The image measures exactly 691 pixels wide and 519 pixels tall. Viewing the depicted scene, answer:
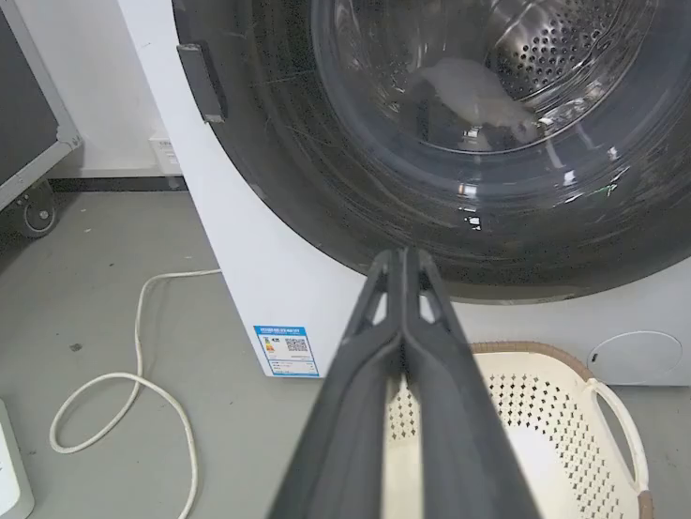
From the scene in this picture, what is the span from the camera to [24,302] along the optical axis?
3.125ft

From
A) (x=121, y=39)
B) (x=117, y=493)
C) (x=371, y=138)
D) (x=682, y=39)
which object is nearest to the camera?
(x=682, y=39)

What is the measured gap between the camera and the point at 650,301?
0.467 m

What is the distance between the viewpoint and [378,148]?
438 mm

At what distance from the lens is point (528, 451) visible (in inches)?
21.36

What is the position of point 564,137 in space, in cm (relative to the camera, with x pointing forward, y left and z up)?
(40.5, -20.7, 11.6)

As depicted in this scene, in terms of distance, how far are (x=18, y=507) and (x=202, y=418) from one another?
0.234 m

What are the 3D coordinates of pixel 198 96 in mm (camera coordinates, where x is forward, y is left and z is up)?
(382, 115, 130)

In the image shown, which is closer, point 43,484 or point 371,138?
point 371,138

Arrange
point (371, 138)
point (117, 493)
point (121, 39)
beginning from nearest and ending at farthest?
point (371, 138)
point (117, 493)
point (121, 39)

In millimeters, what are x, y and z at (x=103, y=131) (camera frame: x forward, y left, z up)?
(1147, 560, 299)

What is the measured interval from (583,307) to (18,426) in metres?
0.817

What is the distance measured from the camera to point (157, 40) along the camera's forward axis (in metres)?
0.396

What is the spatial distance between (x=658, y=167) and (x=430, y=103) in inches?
8.15

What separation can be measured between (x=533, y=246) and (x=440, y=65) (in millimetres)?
186

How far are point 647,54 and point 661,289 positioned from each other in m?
0.252

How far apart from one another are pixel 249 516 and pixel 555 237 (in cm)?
48.0

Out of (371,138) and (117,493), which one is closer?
(371,138)

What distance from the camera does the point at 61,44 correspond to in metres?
1.033

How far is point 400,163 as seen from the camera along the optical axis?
0.443 metres

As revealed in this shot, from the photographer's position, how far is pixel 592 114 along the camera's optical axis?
0.387 metres

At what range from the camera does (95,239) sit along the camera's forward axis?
1.083m

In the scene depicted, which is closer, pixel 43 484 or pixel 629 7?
pixel 629 7
